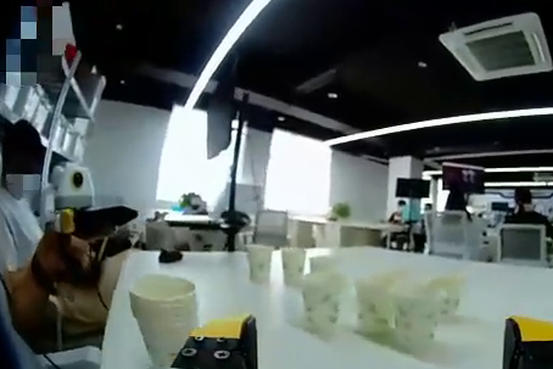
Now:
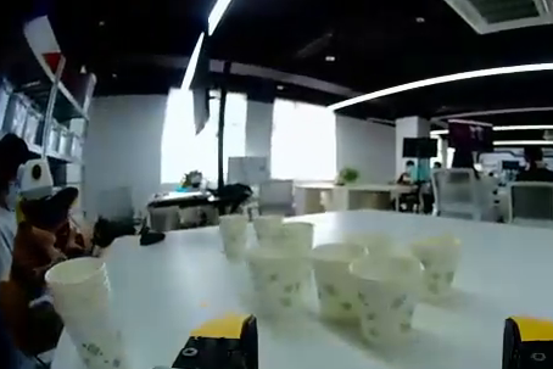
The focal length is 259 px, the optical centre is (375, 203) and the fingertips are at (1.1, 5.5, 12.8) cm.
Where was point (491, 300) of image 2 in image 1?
[485, 327]
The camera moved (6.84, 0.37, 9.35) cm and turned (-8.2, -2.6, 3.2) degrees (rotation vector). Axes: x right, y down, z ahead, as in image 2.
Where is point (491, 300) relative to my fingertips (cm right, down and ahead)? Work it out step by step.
Same point in image 1: (485, 327)
Lens distortion: too large to triangulate
Estimated depth ≈ 32.1 cm
Right of the camera ≈ 16.3 cm
Down from the camera ≈ 13.6 cm
Offset = (right, down, depth) − fingertips = (16.3, 13.6, 32.1) − (1.1, 5.5, 12.8) = (15.2, 8.1, 19.3) cm
If I closed now, would that point be between the fingertips? no
